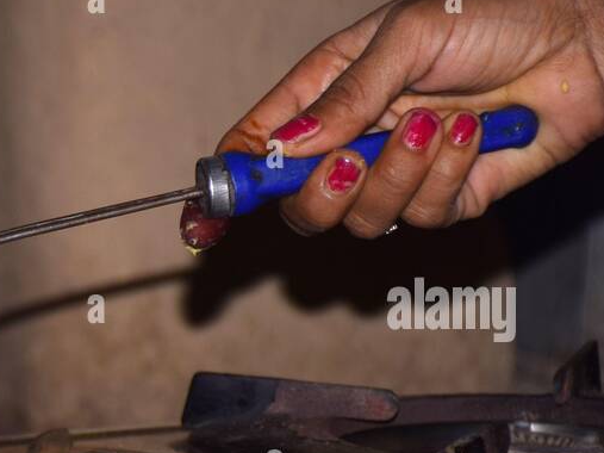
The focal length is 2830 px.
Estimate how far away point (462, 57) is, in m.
1.207
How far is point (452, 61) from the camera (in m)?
1.209
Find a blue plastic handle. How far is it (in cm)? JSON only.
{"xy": [367, 147], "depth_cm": 115.5}
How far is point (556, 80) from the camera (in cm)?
122.5
